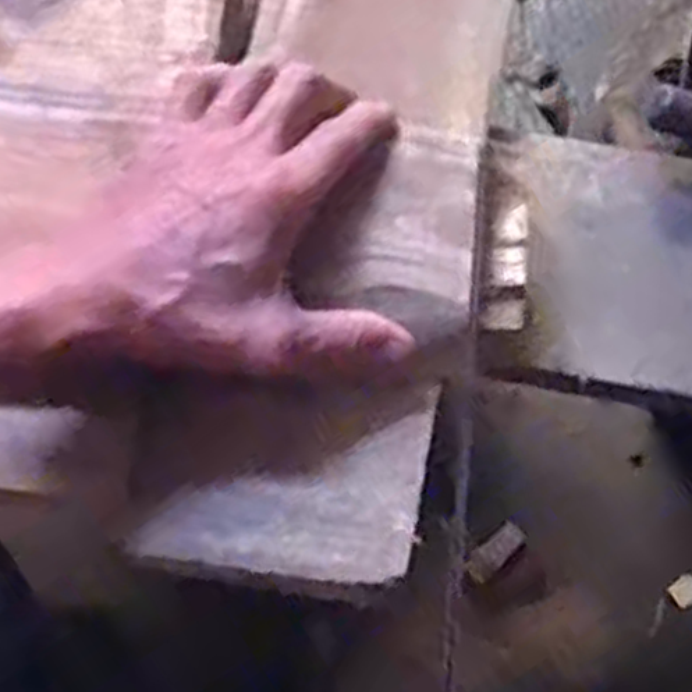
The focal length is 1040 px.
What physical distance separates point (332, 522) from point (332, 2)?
0.891 feet

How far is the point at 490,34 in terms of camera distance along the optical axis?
0.556 metres

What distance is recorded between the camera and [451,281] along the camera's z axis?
44.4cm

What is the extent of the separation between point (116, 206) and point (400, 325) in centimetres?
12.5

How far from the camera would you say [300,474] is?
458mm

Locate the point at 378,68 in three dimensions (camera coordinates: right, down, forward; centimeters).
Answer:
(1.7, -13.5, 53.0)

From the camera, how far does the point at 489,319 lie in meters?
0.450

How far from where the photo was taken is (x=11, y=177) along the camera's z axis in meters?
0.479

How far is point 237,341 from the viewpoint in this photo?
0.412 meters

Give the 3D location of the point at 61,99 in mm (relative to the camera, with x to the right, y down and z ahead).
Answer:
(-126, -109, 490)

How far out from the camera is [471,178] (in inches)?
18.43

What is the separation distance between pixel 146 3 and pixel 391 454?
0.894 feet

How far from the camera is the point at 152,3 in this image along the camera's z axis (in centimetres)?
56.0

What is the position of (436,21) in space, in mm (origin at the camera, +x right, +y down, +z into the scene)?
(47, -162, 541)

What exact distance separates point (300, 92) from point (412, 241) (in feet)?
0.252

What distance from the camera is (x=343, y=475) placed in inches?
17.84

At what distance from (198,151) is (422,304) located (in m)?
0.110
